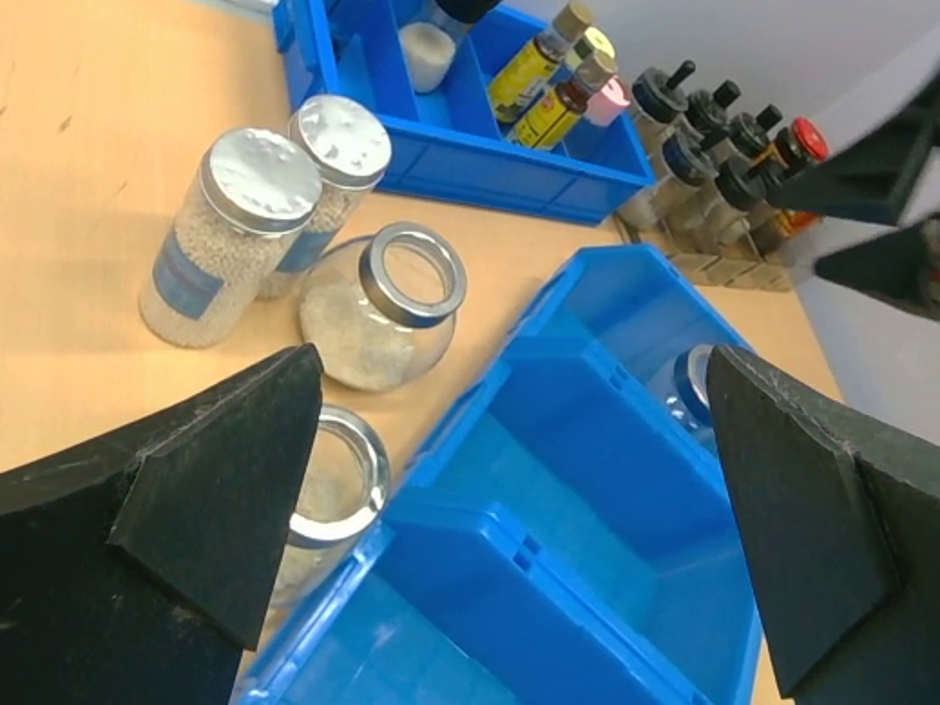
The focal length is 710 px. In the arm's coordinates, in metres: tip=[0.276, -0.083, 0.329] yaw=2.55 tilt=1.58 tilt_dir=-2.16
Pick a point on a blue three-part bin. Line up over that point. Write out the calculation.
Blue three-part bin: at (555, 559)
Going straight down, the gripper lands at: (161, 648)
Gap right in the image ≈ 0.165 m
Gap up in the image ≈ 0.046 m
Image right, in the arm's axes = (cos(yaw), sin(yaw)) = (cos(2.55), sin(2.55)) = (-0.830, 0.558)
Image up, in the arm's axes = (-sin(yaw), cos(yaw)) = (-0.558, -0.830)
Move = gap right × image right + gap up × image up = 0.165 × (-0.830, 0.558) + 0.046 × (-0.558, -0.830) = (-0.163, 0.054) m
New position = tip + move = (0.276, -0.083) + (-0.163, 0.054) = (0.113, -0.029) m
Length of the move = √((-0.163)² + 0.054²) = 0.172 m
Lined up to begin with (within 0.02 m)? 0.172 ≥ 0.02, so no
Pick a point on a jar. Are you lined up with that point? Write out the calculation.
Jar: at (384, 292)
Going straight down, the gripper lands at: (161, 648)
Gap right in the image ≈ 0.045 m
Gap up in the image ≈ 0.178 m
Image right, in the arm's axes = (cos(yaw), sin(yaw)) = (cos(2.55), sin(2.55)) = (-0.830, 0.558)
Image up, in the arm's axes = (-sin(yaw), cos(yaw)) = (-0.558, -0.830)
Move = gap right × image right + gap up × image up = 0.045 × (-0.830, 0.558) + 0.178 × (-0.558, -0.830) = (-0.137, -0.123) m
New position = tip + move = (0.276, -0.083) + (-0.137, -0.123) = (0.139, -0.206) m
Length of the move = √((-0.137)² + (-0.123)²) = 0.184 m
Lined up (within 0.02 m)? 0.184 ≥ 0.02, so no
